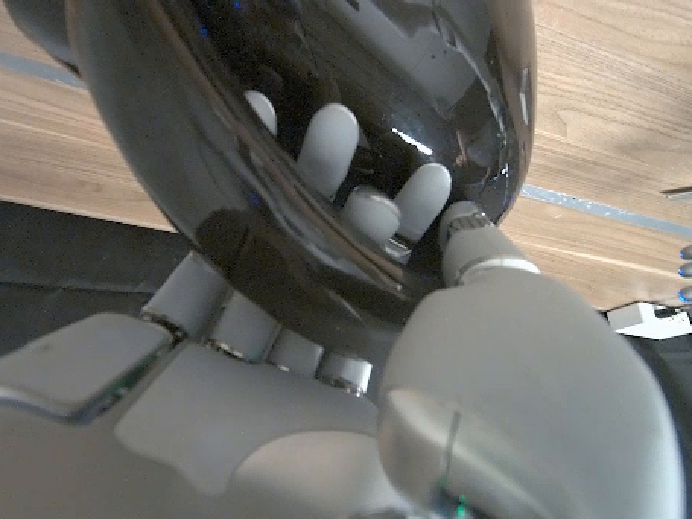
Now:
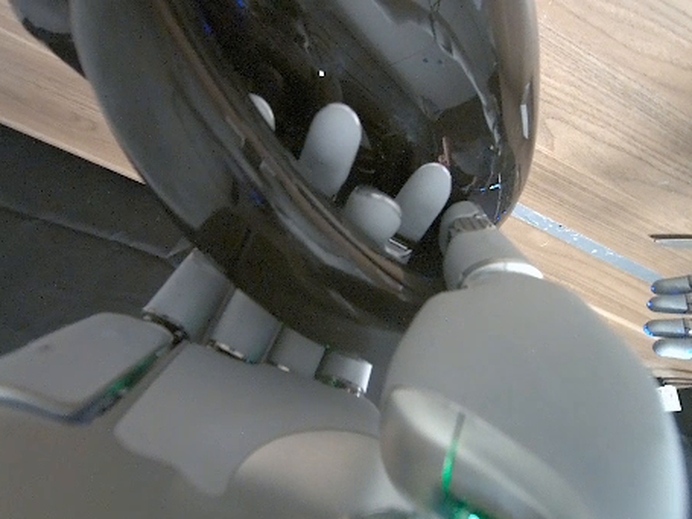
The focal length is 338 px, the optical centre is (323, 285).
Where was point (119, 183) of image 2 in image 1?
[131, 233]
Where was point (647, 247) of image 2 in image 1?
[658, 202]
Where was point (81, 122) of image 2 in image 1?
[86, 186]
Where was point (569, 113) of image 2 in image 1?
[581, 102]
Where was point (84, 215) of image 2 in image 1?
[104, 273]
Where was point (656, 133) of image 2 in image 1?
[667, 106]
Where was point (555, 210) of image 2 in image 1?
[569, 186]
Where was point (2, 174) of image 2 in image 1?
[14, 250]
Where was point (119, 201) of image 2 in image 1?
[134, 251]
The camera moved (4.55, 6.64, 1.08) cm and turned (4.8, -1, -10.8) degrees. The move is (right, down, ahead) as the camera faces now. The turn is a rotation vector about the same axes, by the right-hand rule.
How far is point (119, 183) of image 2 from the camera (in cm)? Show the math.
In image 1: (131, 233)
Lens distortion: small, but non-square pixels can throw off triangulation
Estimated depth ≈ 57.3 cm
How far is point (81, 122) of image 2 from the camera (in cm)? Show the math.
In image 1: (86, 186)
Lens distortion: small, but non-square pixels can throw off triangulation
Estimated depth ≈ 48.4 cm
